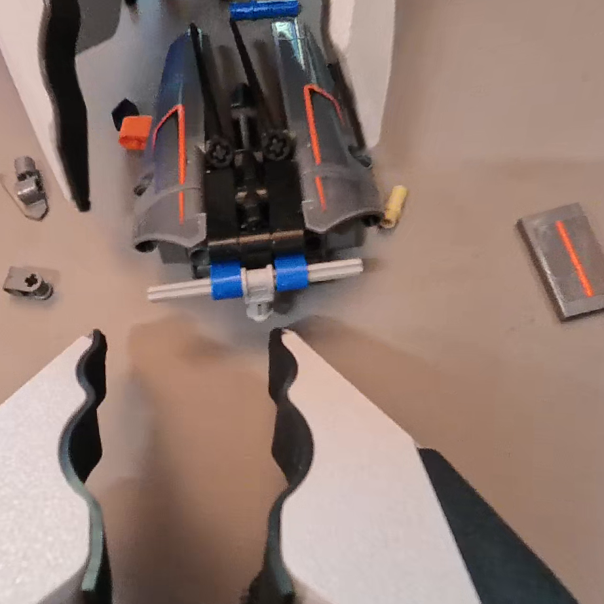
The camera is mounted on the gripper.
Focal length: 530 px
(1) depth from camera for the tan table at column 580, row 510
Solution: 5.7 inches
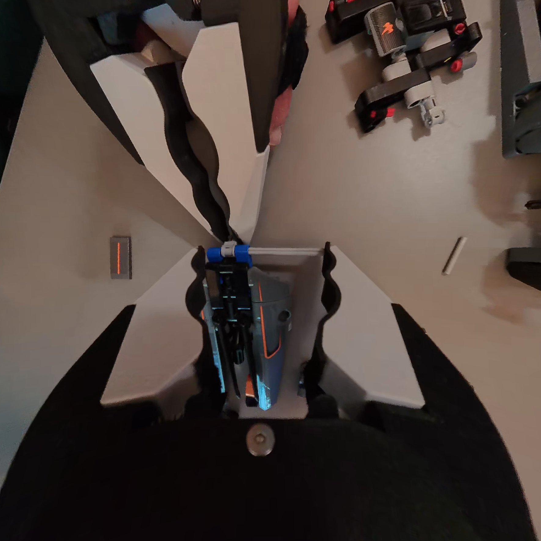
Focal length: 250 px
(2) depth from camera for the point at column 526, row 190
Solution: 5.8 inches
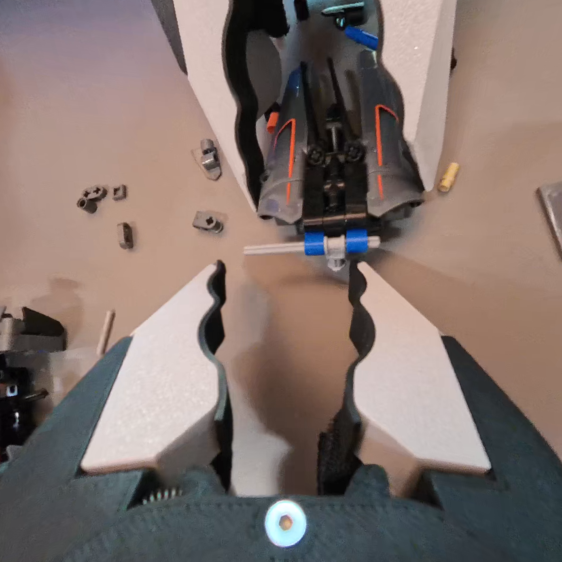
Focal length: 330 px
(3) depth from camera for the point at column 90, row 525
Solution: 2.0 inches
